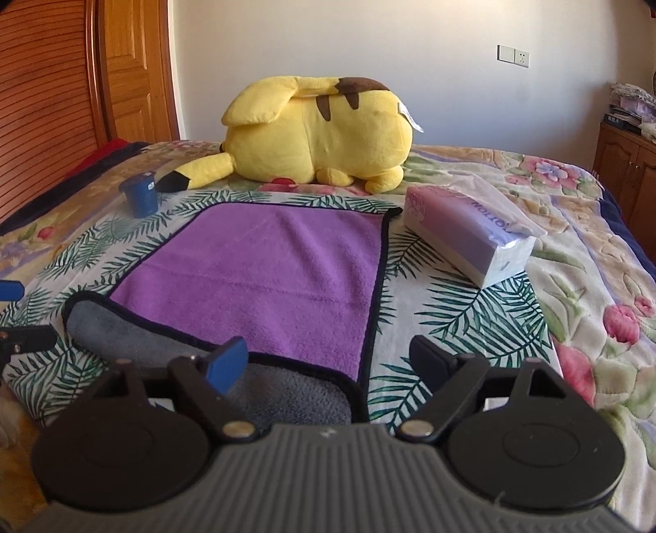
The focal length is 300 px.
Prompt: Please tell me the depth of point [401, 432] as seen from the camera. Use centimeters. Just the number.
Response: 5.5

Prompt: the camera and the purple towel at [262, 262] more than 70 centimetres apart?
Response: no

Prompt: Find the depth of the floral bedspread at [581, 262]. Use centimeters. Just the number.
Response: 34.4

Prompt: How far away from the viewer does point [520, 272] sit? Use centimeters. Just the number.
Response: 30.3

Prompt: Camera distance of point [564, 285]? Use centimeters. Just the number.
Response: 30.9

